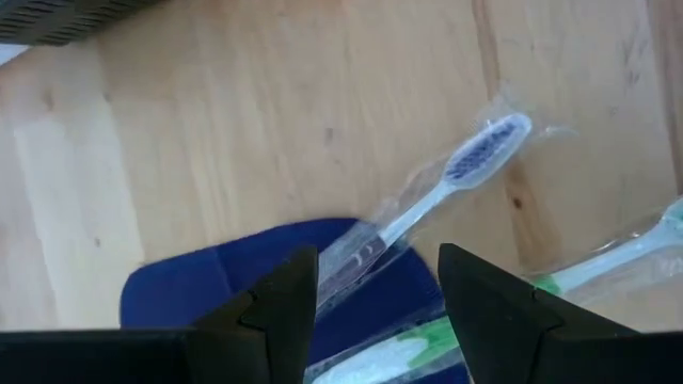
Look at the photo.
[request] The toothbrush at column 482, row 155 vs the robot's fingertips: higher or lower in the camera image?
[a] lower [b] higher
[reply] b
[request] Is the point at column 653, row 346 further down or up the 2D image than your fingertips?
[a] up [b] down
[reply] b
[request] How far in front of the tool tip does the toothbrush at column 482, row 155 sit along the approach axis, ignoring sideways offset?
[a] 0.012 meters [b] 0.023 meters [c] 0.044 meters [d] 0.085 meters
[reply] b
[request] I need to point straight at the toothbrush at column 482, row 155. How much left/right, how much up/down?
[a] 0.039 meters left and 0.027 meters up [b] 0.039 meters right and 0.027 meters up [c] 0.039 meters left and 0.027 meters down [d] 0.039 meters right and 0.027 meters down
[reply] b
